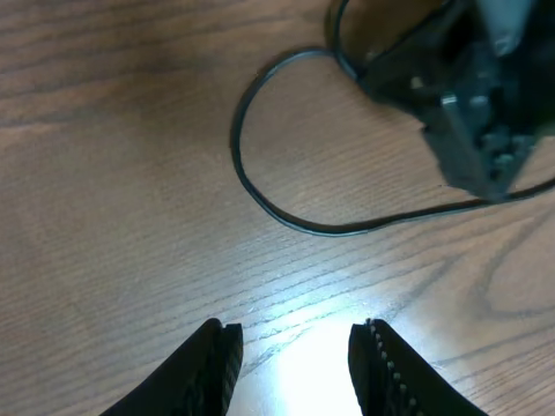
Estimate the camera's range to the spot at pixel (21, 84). About 22.9 cm.
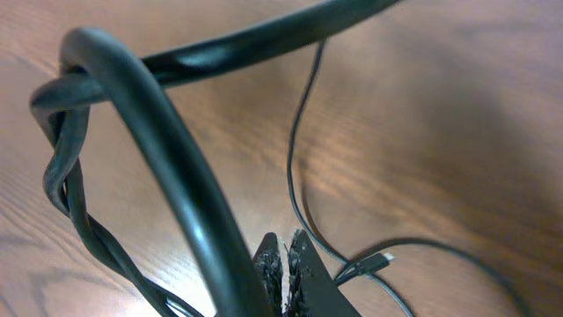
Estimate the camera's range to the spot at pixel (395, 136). About 31.4 cm.
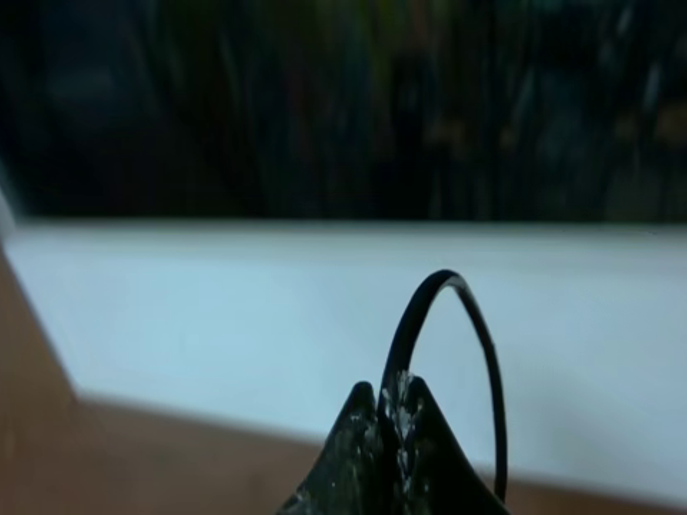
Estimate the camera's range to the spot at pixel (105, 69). About 73.9 cm.
